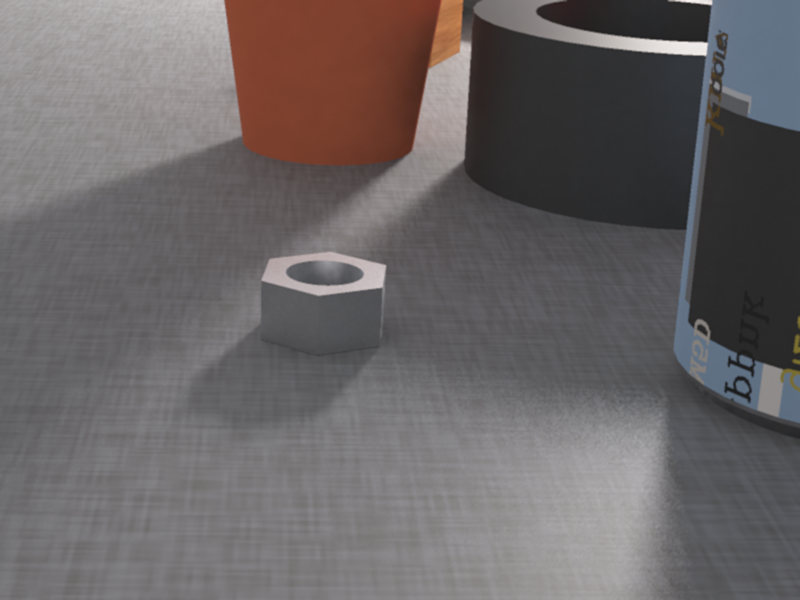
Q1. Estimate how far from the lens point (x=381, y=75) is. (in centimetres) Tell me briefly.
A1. Around 46.8 cm.

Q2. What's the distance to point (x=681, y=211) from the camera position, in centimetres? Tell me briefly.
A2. Somewhere near 42.7 cm.

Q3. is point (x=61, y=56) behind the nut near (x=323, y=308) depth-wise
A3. yes

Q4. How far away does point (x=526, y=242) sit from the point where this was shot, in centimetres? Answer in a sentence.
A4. The depth is 41.2 cm.

